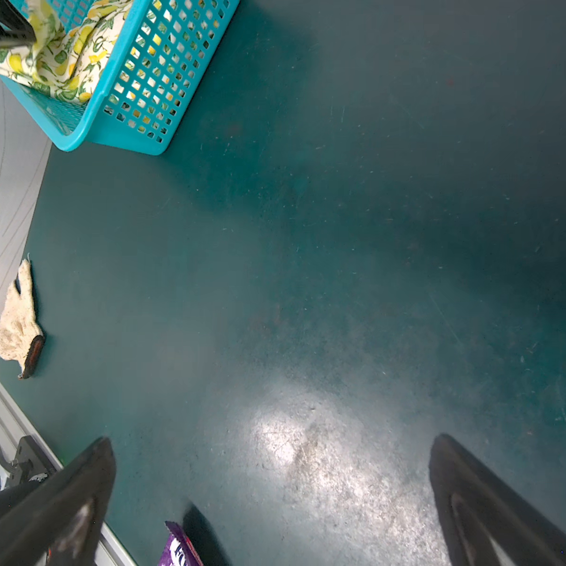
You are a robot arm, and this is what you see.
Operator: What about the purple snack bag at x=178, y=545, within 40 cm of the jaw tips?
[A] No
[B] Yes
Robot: B
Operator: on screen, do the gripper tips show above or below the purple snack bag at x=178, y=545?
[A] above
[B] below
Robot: A
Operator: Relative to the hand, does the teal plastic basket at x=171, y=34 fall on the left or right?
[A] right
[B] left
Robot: B
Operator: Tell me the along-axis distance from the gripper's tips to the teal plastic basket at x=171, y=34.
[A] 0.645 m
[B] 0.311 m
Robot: B
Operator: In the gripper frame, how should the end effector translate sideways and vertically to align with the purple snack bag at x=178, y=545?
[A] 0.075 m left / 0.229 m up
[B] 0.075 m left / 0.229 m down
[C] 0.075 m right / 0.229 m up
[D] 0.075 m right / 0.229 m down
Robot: B
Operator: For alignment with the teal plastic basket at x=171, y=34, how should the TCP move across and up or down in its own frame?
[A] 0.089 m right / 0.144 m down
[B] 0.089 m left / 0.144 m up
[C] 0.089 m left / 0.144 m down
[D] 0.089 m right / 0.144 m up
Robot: B
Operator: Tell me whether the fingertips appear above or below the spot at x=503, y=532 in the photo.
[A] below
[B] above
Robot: B
